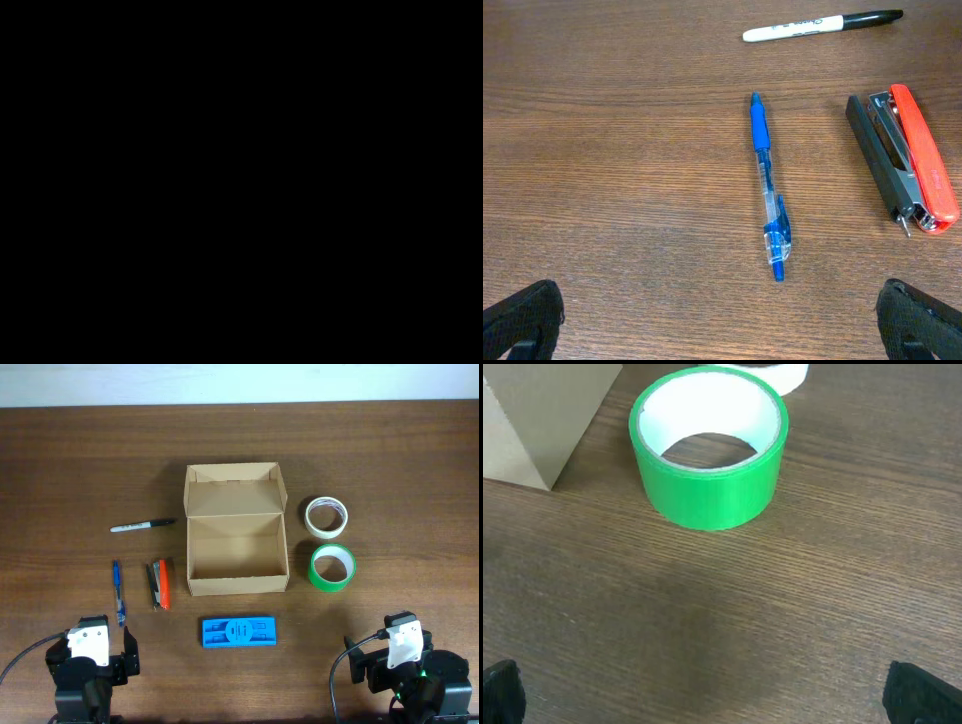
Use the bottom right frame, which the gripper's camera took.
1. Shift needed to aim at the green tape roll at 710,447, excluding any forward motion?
Right by 0.1 inches, up by 0.7 inches
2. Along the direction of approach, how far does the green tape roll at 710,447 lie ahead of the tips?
7.9 inches
